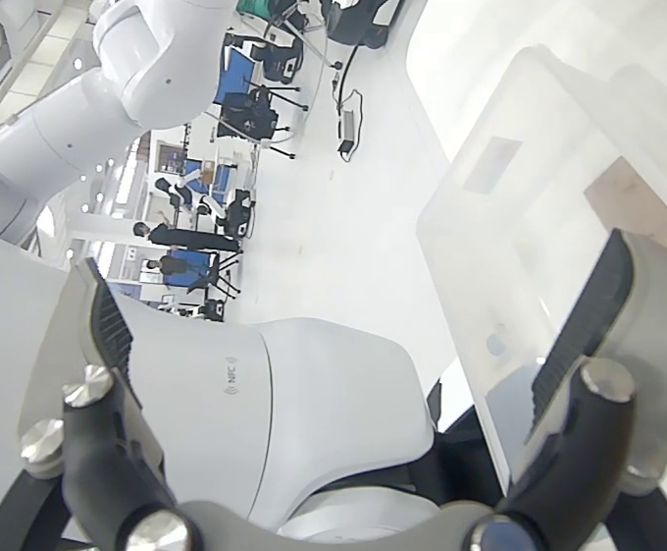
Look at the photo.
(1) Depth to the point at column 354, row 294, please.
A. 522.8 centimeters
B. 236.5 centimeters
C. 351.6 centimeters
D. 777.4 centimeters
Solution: B.
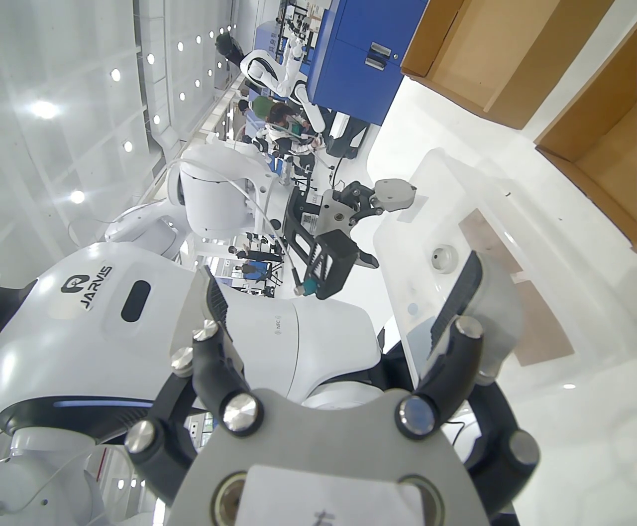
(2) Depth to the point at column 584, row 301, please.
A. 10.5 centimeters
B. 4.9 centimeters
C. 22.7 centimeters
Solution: C.
